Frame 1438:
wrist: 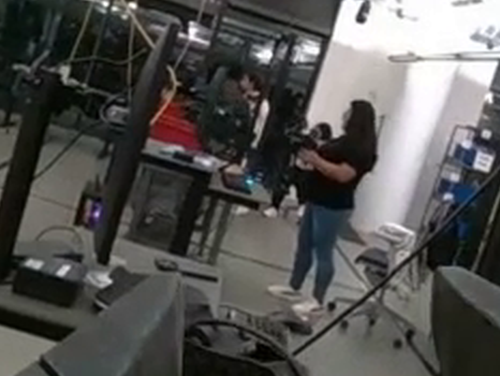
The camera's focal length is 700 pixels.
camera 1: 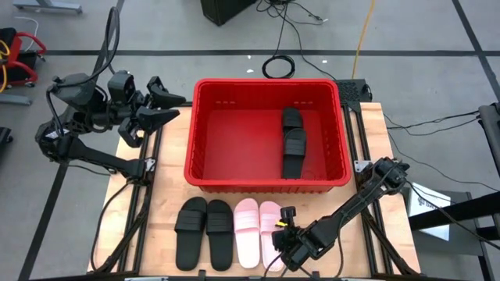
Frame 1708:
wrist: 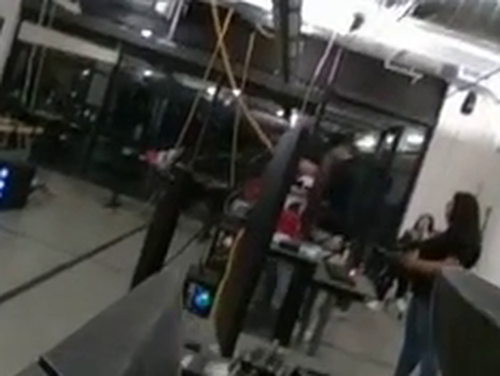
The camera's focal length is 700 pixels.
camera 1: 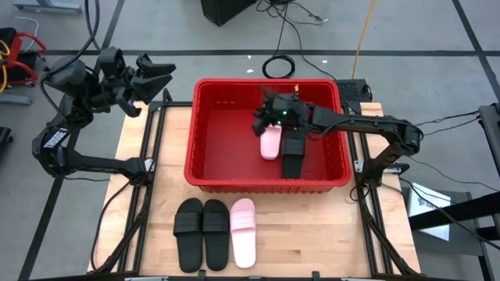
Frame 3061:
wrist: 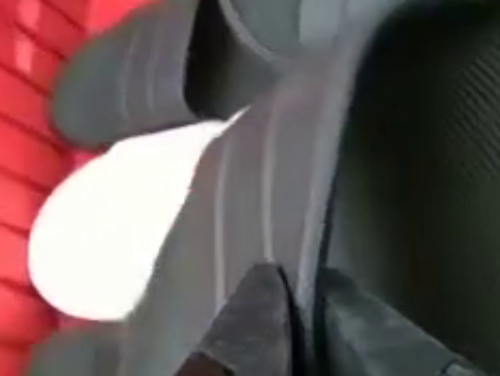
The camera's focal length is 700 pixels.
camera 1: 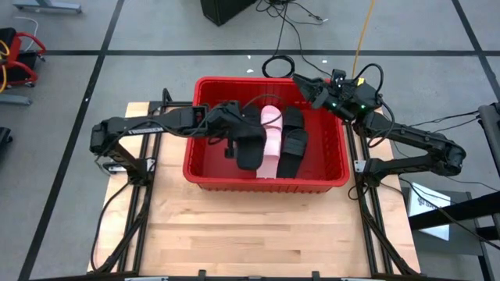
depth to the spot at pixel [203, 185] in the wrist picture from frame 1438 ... 3.7 metres
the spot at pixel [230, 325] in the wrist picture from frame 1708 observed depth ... 1.3 metres
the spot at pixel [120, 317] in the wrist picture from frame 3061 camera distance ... 0.4 metres
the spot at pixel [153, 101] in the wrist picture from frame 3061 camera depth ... 0.4 metres
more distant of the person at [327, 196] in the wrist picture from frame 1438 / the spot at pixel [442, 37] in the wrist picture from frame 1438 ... the spot at pixel [442, 37] in the wrist picture from frame 1438
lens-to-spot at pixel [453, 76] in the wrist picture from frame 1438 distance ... 5.8 metres
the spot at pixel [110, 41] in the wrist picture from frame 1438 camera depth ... 5.9 metres
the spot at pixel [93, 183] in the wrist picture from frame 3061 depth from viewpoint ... 0.4 metres
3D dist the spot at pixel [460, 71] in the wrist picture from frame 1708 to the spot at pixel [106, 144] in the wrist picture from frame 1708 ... 3.1 metres
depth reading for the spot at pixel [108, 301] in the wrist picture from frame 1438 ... 1.3 metres
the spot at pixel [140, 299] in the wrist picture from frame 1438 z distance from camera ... 0.1 metres
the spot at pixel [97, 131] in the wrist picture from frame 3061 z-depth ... 0.4 metres
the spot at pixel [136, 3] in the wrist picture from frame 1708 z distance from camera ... 6.0 metres
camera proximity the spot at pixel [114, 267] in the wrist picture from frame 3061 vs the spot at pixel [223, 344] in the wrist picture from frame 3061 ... the spot at pixel [223, 344] in the wrist picture from frame 3061
